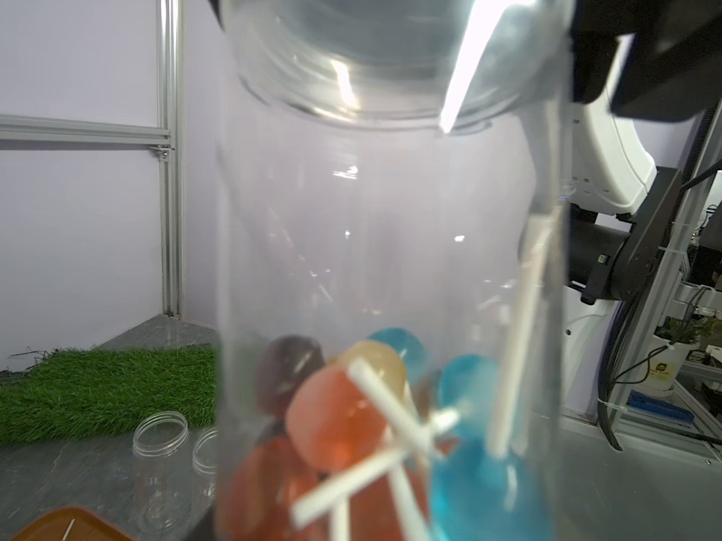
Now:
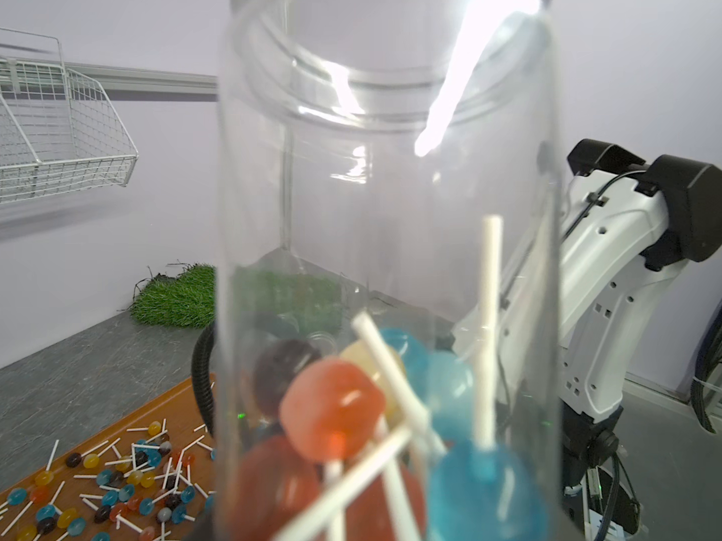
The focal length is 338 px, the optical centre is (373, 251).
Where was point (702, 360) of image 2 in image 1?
[602, 382]
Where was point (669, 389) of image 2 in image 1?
[580, 413]
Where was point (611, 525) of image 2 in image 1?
on the gripper
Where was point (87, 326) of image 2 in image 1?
out of view
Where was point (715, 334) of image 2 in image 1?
[609, 357]
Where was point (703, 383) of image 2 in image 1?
[606, 403]
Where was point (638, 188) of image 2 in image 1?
moved
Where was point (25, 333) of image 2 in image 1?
out of view
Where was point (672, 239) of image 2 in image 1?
moved
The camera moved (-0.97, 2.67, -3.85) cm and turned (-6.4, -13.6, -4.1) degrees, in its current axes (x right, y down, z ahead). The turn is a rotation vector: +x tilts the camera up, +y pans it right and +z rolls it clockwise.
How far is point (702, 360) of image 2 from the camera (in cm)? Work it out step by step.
Same point in image 1: (602, 382)
Lens distortion: small, but non-square pixels can throw off triangulation
Depth ≈ 60.3 cm
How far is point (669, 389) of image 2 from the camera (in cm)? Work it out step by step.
Same point in image 1: (580, 413)
Lens distortion: small, but non-square pixels can throw off triangulation
Depth ≈ 65.3 cm
